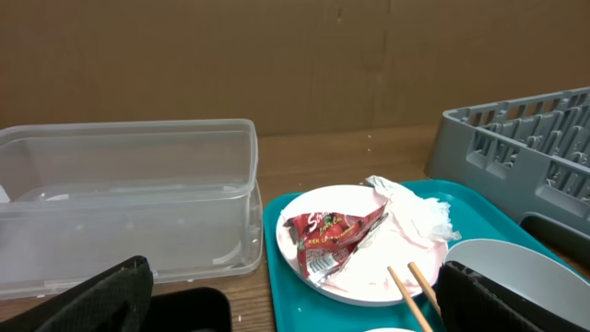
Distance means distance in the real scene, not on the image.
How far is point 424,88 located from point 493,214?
1.160ft

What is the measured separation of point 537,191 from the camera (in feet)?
1.16

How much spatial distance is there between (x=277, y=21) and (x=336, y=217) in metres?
0.39

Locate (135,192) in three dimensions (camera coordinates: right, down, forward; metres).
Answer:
(-0.231, 0.037, 0.430)

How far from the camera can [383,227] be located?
0.36m

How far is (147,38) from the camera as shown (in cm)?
49.1

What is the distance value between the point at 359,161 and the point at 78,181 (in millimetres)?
434

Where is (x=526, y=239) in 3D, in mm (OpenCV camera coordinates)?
(265, 83, 340)

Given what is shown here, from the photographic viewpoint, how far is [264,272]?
0.31m

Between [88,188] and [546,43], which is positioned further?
[546,43]

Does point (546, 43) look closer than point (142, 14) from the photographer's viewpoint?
No

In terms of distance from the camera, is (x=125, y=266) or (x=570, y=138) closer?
(x=125, y=266)

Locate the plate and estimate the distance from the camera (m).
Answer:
(369,268), 0.311 m

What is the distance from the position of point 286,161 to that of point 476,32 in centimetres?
48.3

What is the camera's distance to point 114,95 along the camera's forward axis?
0.52 m

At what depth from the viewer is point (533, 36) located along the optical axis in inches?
25.54

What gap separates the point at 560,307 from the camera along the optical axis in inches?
9.98

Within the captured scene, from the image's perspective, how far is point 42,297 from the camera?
277 millimetres
